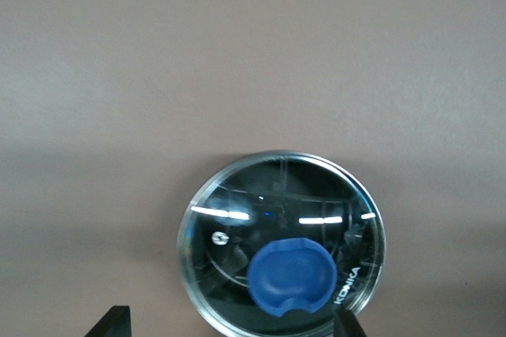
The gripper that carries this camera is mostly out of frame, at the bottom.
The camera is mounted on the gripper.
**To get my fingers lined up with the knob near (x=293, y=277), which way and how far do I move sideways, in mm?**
Right: 38 millimeters

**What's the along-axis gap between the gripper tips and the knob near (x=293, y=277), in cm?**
7.7 centimeters

